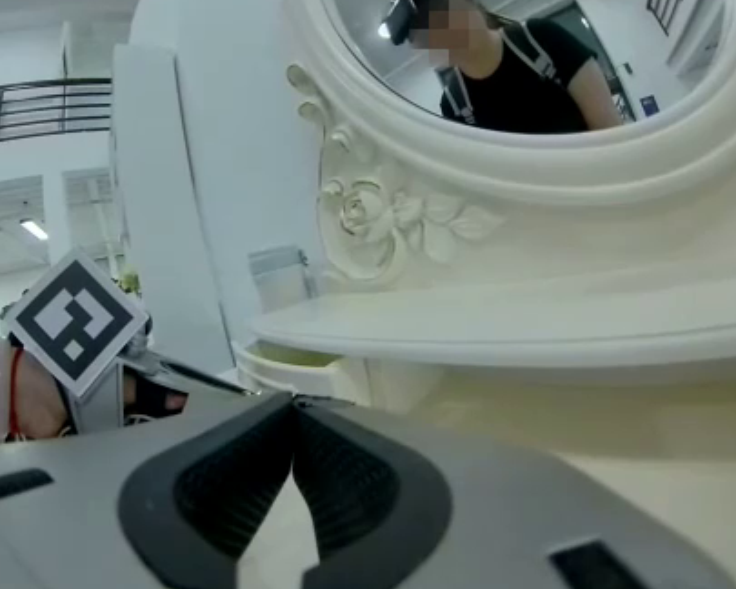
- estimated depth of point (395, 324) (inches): 8.1
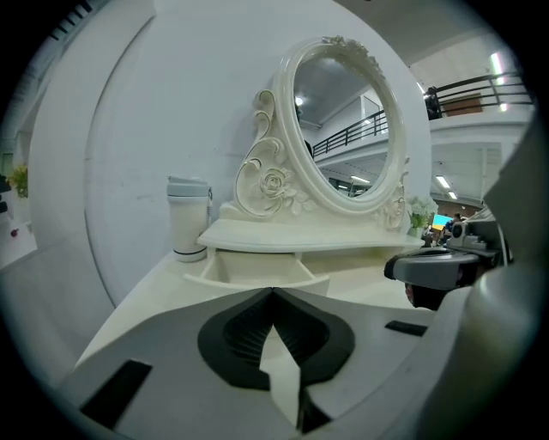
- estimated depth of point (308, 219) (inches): 13.8
